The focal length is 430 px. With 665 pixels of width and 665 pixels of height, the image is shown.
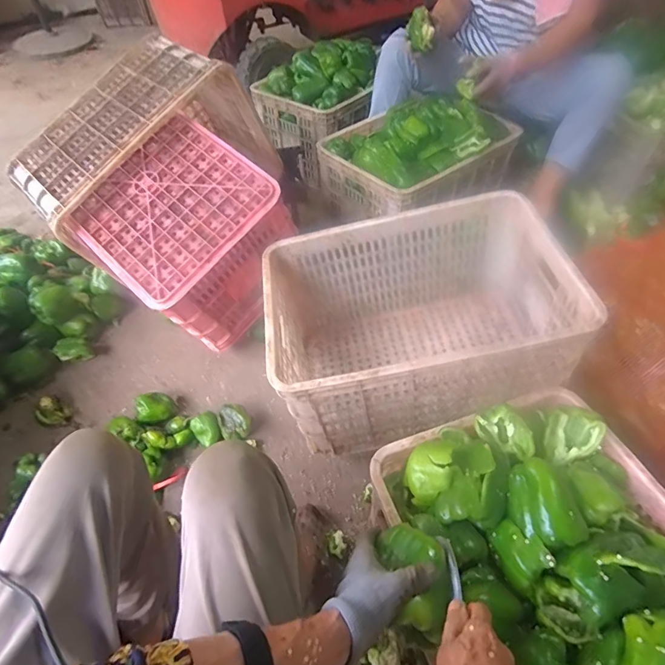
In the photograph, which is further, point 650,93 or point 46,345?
point 650,93

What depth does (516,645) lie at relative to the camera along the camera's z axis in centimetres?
46.9

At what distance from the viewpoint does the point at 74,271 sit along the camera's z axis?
1361 millimetres

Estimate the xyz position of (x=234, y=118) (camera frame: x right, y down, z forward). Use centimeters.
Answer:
(-26.8, -58.6, 117.7)

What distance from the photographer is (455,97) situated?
1451 mm

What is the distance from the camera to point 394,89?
1.46 metres

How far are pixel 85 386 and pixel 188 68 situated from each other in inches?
32.95

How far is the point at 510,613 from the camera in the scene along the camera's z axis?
506 millimetres

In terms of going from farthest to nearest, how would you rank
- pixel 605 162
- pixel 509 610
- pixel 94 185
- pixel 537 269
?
1. pixel 605 162
2. pixel 94 185
3. pixel 537 269
4. pixel 509 610

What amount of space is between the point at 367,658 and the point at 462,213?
2.724 ft

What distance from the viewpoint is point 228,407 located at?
98.9cm

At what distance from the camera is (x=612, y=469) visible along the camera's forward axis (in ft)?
2.10

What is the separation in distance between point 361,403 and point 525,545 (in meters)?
0.32

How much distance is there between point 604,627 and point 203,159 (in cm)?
103.1

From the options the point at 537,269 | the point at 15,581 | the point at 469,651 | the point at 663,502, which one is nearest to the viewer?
the point at 469,651

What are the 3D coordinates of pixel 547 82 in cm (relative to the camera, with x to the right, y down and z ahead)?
(69.6, -81.0, 139.0)

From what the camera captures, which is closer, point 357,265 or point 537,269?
point 537,269

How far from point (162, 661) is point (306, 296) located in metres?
0.78

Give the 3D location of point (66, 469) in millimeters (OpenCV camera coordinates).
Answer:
(-289, 149, 468)

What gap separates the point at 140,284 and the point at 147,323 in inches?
16.65

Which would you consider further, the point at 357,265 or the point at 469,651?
the point at 357,265

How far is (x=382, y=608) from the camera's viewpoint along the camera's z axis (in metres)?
0.40

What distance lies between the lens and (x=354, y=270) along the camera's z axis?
3.203 ft
